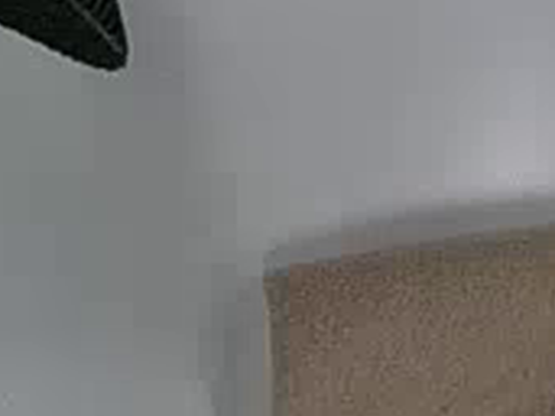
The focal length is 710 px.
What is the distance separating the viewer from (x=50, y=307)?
0.264 metres

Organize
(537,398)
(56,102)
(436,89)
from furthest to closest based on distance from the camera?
(537,398)
(436,89)
(56,102)

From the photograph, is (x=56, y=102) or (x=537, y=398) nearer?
(x=56, y=102)

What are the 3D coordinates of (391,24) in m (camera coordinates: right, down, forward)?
(0.043, -0.069, 0.263)

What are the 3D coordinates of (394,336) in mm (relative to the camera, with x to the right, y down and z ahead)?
(51, 56, 300)

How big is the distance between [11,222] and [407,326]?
0.518 feet

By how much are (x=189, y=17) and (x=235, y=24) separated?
15 millimetres

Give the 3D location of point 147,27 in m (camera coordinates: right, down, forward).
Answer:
(-0.039, -0.057, 0.238)

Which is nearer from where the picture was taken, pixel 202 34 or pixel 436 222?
pixel 202 34

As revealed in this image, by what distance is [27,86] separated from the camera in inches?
9.22

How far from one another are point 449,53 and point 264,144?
8.3cm

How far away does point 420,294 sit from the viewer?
297 millimetres

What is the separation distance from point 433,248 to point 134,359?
132mm

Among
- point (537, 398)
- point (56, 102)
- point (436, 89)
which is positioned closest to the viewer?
point (56, 102)

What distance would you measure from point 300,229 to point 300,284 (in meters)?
0.022

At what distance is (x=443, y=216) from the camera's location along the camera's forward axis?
306mm

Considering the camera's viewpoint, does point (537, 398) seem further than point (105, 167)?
Yes

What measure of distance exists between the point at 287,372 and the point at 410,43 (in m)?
0.140

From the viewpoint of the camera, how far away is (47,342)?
268mm

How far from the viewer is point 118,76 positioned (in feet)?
0.790

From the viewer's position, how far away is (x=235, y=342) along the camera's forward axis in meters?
0.296

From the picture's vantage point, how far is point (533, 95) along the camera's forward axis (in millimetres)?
298

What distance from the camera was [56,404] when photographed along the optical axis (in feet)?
0.915
